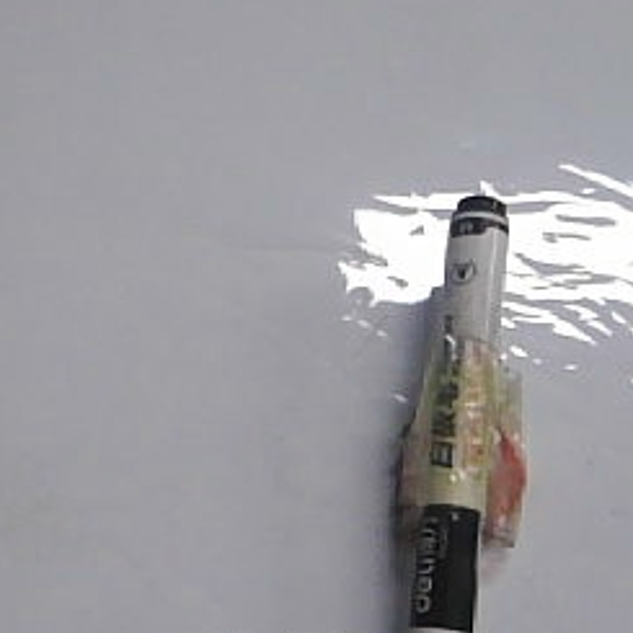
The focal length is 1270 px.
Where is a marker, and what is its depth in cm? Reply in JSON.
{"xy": [456, 435], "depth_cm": 29.5}
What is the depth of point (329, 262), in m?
0.338
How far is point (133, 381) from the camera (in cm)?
32.3
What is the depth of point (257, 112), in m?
0.356
